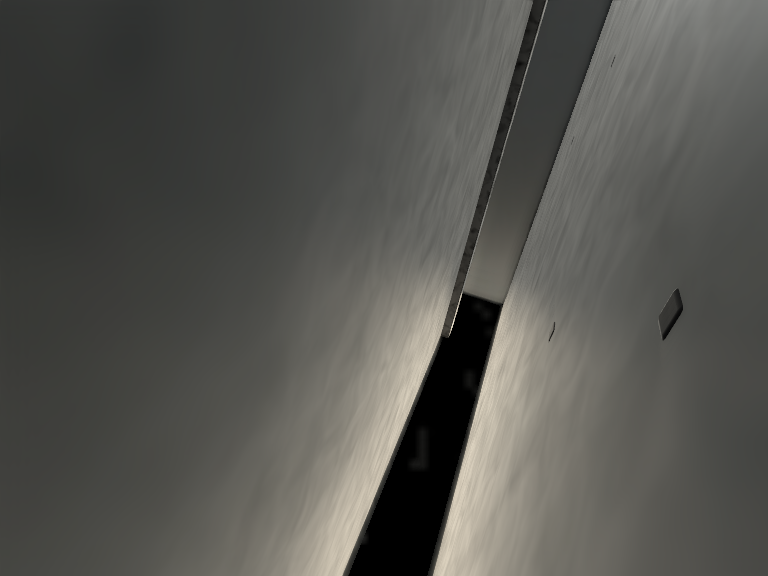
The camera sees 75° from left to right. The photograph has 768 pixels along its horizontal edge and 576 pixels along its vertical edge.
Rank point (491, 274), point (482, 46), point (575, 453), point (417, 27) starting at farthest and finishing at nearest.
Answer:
point (491, 274)
point (482, 46)
point (417, 27)
point (575, 453)

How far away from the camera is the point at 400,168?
0.38 meters

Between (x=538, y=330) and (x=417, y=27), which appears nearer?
(x=417, y=27)

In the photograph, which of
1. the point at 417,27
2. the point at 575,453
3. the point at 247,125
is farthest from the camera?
the point at 417,27

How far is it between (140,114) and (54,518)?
4.26 inches

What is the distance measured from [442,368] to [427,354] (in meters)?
0.19

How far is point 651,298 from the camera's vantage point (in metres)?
0.22

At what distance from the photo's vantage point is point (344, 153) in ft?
0.84

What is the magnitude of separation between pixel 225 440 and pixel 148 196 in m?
0.13

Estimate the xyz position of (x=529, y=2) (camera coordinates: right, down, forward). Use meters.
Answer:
(0.276, -0.542, 0.944)

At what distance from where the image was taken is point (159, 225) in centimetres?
13.7

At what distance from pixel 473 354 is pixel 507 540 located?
3.731ft

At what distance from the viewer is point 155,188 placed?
0.13 metres

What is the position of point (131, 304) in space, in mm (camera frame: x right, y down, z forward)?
(-69, 5, 136)

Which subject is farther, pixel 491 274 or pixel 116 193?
pixel 491 274

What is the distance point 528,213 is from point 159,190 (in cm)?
149.1

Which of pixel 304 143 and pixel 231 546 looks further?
pixel 231 546

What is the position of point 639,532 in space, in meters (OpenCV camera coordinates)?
(0.084, 0.080, 0.162)

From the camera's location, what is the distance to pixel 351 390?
465mm

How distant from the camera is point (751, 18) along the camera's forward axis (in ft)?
0.70

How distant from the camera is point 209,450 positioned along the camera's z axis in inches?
8.32

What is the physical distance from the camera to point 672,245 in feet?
0.72

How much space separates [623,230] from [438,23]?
0.19m
